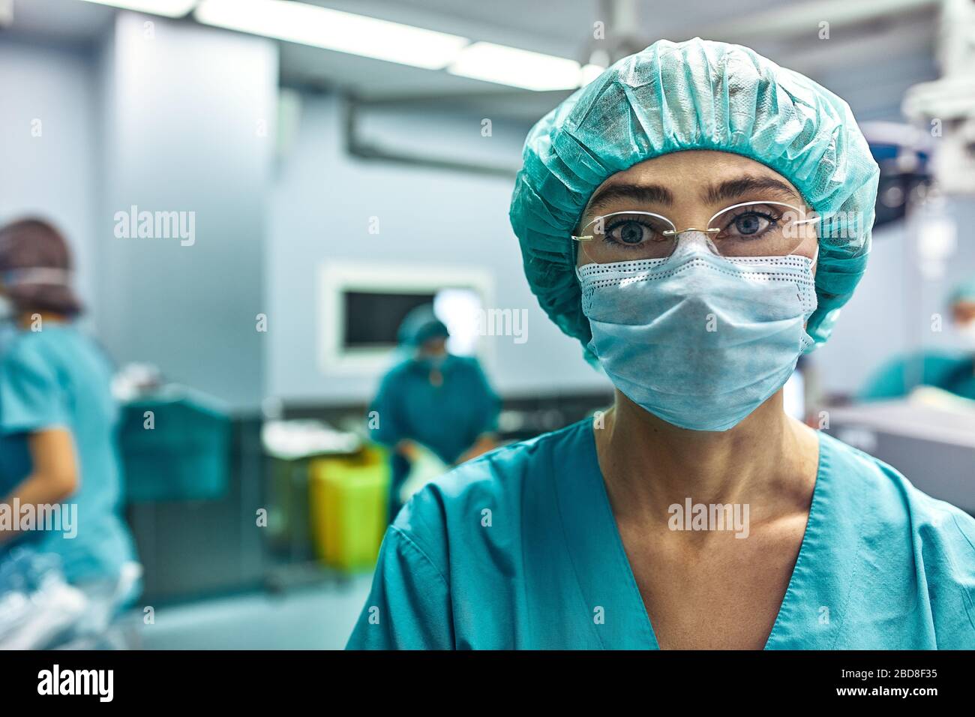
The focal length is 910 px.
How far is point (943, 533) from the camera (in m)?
0.535
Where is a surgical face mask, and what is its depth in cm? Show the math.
Pixel: (699, 328)
Edges: (592, 333), (805, 327)
Apparent size = √((805 − 592)² + (333 − 327)²) = 213 px
Real size ≈ 12.1 cm
Distance from the camera = focal length × real size ÷ apparent size = 910 × 12.1 ÷ 213 = 51.7 cm
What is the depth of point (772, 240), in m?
0.519
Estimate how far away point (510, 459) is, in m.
0.573
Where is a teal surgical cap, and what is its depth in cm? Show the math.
Pixel: (694, 120)
Edges: (519, 172), (867, 149)
Apparent size = √((867 − 519)² + (172 − 149)²) = 349 px
Real size ≈ 20.1 cm
Distance from the camera = focal length × real size ÷ apparent size = 910 × 20.1 ÷ 349 = 52.4 cm
